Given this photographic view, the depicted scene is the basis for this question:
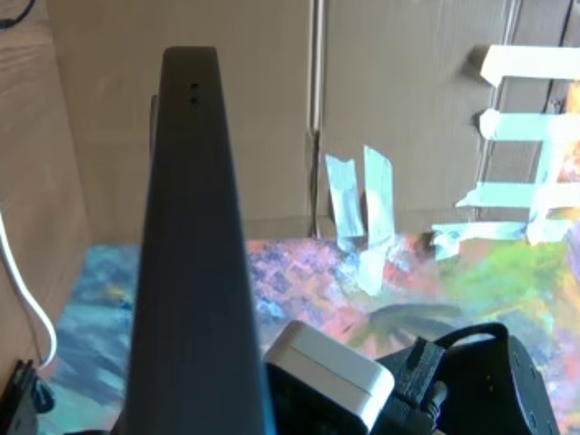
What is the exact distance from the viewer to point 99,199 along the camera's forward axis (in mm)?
982

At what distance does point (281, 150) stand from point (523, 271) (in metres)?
0.578

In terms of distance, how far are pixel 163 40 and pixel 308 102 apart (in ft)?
0.882

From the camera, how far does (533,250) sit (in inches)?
45.85

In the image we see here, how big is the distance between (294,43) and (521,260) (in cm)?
64.8

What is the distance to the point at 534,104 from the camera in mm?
1027

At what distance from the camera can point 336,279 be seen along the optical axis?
1139 millimetres

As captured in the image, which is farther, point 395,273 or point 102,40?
point 395,273

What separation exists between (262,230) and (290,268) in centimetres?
11.7

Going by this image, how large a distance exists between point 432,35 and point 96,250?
732mm

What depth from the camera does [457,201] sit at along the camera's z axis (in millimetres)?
1083

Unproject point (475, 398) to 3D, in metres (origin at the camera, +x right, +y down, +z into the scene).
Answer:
(0.084, 0.084, 0.264)

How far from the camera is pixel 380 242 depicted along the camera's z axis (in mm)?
1120

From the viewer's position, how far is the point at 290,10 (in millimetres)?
883

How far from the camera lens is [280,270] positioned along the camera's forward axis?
1.112 meters

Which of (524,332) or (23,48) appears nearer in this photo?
(23,48)

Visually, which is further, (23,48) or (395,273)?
(395,273)

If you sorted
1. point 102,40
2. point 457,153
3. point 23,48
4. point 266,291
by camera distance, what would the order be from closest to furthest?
point 23,48
point 102,40
point 457,153
point 266,291

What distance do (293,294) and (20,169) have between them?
0.636 m

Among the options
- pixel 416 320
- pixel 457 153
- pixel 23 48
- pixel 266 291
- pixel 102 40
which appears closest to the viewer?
pixel 23 48

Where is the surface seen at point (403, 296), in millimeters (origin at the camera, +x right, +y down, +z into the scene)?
(232, 166, 1177)

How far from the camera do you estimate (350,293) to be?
1.158 meters

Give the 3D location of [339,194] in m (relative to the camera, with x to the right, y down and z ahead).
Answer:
(0.087, -0.043, 1.033)
